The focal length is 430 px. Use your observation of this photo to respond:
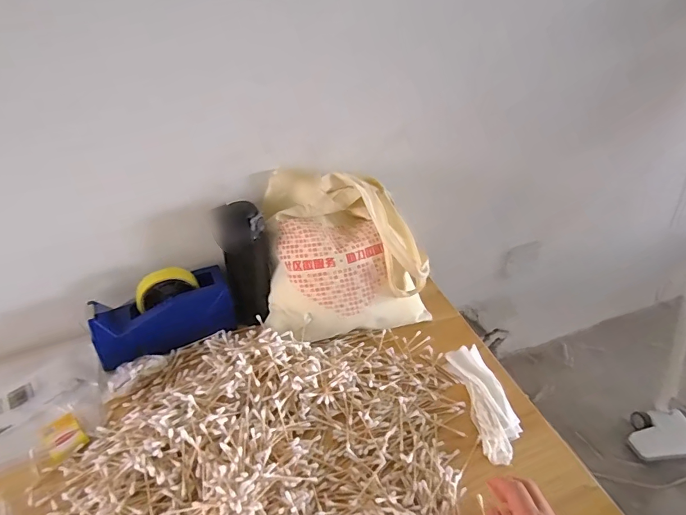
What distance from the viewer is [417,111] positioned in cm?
117.8

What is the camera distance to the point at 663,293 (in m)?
1.031

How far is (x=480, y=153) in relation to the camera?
1.120m

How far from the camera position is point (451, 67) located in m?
1.103

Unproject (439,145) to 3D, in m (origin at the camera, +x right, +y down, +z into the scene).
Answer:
(0.263, -0.303, 1.162)

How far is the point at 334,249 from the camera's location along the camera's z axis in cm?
63.9

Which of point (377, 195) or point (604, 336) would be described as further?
point (604, 336)

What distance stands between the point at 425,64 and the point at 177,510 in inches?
43.28

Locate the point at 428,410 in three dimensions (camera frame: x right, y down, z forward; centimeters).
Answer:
(12.1, 21.7, 60.6)

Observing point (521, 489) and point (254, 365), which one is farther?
point (254, 365)

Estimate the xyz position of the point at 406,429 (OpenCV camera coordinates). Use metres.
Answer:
(0.086, 0.234, 0.582)

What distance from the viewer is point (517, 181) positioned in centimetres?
110.0

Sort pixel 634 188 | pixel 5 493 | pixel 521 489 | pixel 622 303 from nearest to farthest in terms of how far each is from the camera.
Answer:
pixel 521 489, pixel 5 493, pixel 634 188, pixel 622 303

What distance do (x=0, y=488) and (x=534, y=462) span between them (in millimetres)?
684

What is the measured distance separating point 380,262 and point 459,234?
62.0 cm

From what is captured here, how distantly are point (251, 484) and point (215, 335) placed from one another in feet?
0.913

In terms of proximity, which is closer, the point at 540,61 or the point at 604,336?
the point at 540,61

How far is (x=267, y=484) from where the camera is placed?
1.575 feet

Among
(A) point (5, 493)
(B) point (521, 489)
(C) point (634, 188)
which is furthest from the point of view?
(C) point (634, 188)

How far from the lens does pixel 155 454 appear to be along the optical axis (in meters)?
0.519

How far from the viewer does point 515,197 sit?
112.0cm

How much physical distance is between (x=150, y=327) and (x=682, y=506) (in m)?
1.218

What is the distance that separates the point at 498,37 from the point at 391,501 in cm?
99.9
